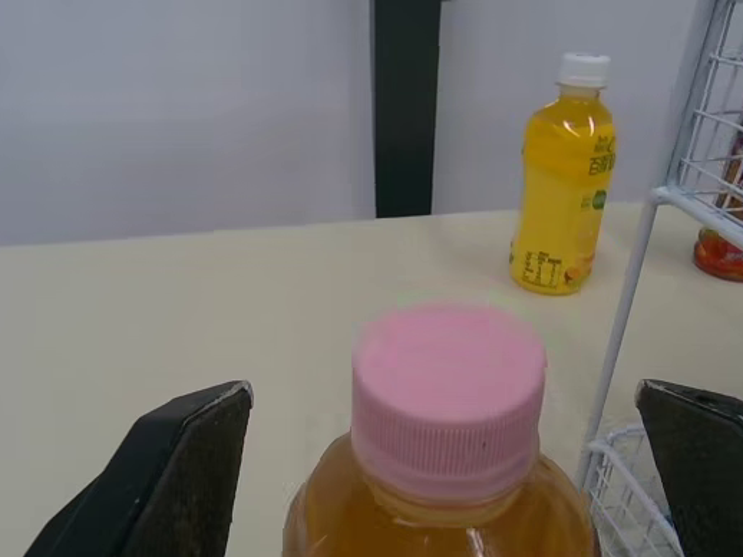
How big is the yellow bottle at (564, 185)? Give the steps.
Physical size: about 15.6 cm
Edge pixels: (552, 294), (579, 60)
Size in pixels = sqrt((579 - 552)^2 + (294 - 60)^2) = 236 px
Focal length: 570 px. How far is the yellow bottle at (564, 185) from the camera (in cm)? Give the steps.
Distance from the camera = focal length * physical size / size in pixels = 570 * 15.6 / 236 = 37.7 cm
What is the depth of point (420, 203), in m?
0.685
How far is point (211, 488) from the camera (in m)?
0.079
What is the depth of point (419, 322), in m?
0.085
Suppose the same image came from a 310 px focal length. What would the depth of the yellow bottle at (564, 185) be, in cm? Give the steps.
Distance from the camera = focal length * physical size / size in pixels = 310 * 15.6 / 236 = 20.5 cm
